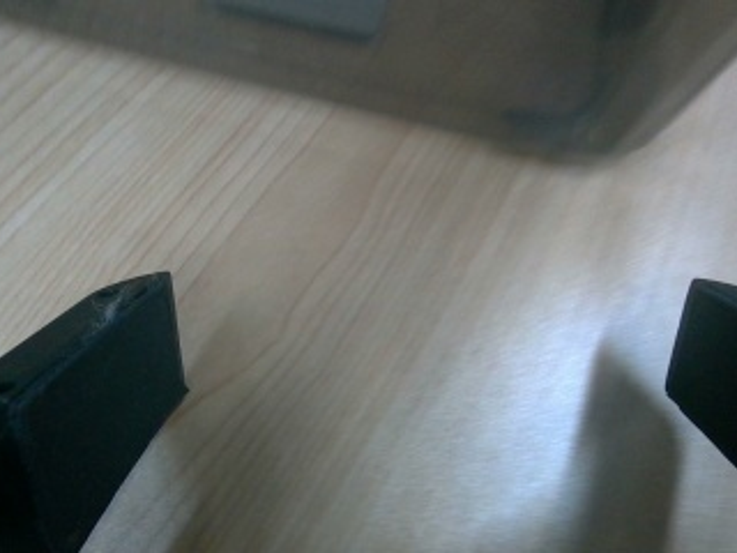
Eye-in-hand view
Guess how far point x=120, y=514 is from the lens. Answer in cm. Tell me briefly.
The camera is separated from point x=120, y=514 by 8.9 cm.
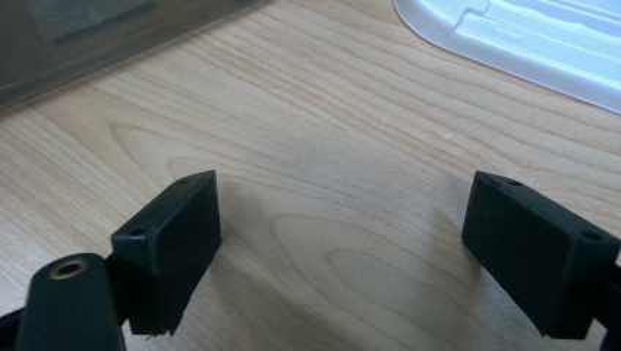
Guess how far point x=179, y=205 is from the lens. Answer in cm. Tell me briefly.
The camera is separated from point x=179, y=205 by 6.7 cm.
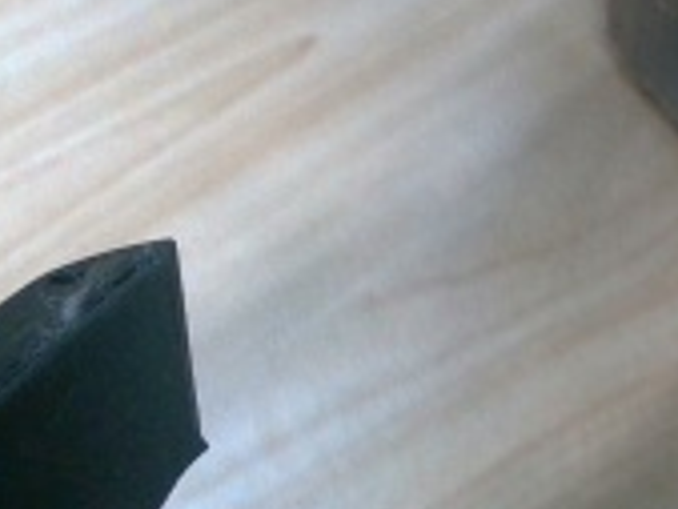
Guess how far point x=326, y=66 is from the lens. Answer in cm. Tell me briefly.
The camera is separated from point x=326, y=66 by 18.8 cm.
